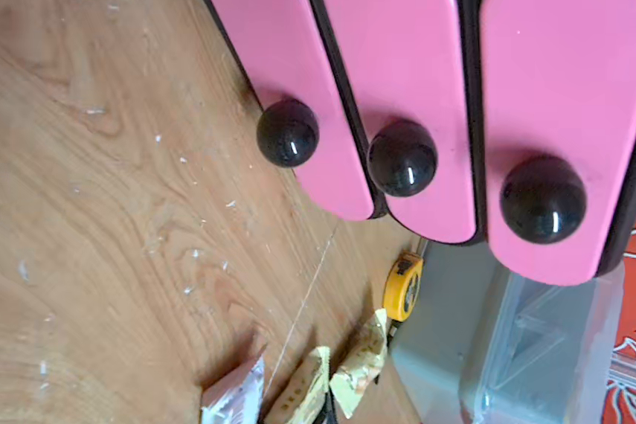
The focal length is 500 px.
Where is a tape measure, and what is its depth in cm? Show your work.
Pixel: (402, 285)
Edge pixels: (396, 321), (407, 252)
Size in the image = √((407 - 396)² + (321 - 252)²) = 70 px
Physical size ≈ 7.0 cm
Distance = focal length · physical size / size in the image = 500 · 7.0 / 70 = 50.0 cm
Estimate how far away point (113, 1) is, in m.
0.185
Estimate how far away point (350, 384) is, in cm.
42.6
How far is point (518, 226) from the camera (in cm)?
18.5
